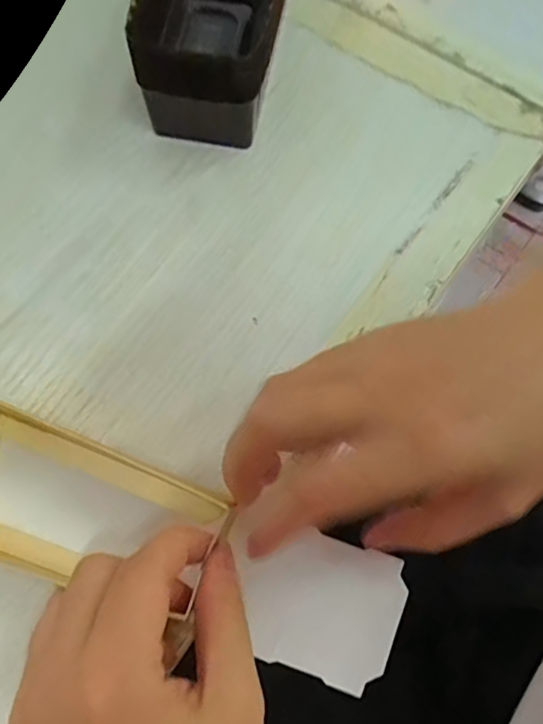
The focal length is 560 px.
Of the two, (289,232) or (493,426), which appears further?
(289,232)

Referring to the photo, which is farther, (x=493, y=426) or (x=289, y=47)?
(x=289, y=47)

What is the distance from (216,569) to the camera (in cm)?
17.7

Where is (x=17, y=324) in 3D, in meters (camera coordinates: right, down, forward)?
(-0.111, -0.014, 0.248)

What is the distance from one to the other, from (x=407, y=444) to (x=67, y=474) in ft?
0.45

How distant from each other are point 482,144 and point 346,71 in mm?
77

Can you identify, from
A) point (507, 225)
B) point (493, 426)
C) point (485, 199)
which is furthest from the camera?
point (507, 225)

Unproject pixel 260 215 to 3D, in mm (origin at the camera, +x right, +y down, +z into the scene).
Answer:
(-6, -64, 275)

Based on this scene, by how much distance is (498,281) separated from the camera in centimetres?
115.5

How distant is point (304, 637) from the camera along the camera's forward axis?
0.641 feet

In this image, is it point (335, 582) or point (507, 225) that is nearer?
point (335, 582)

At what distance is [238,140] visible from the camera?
0.29 meters

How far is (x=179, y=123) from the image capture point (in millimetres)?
288

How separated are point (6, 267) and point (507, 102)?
249 millimetres

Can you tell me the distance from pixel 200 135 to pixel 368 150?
7.9cm

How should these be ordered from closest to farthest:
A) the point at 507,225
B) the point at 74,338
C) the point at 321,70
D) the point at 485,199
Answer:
the point at 74,338
the point at 485,199
the point at 321,70
the point at 507,225

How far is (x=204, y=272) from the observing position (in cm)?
26.0

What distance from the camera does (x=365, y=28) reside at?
32.4 centimetres

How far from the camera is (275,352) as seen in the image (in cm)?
24.4

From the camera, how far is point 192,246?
0.871ft

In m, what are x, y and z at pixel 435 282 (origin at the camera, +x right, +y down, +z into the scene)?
(0.072, -0.031, 0.260)

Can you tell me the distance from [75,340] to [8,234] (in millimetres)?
64

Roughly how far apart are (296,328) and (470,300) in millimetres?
955
